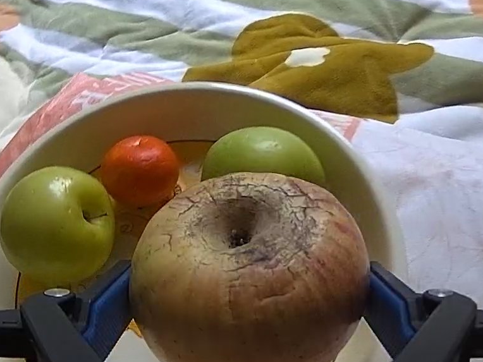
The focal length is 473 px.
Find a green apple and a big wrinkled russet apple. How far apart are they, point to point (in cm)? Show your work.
Green apple: pixel (56, 224), depth ~ 18.7 cm
Big wrinkled russet apple: pixel (249, 275), depth ~ 10.6 cm
Offset across the image ~ 8.1 cm
Depth offset = 18.7 - 10.6 = 8.1 cm
Total distance = sqrt(offset across the image**2 + depth offset**2) = sqrt(8.1**2 + 8.1**2) = 11.5 cm
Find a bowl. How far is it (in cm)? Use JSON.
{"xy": [379, 199], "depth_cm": 20.0}
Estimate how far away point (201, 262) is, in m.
0.110
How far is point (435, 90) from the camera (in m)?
0.523
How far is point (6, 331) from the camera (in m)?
0.082
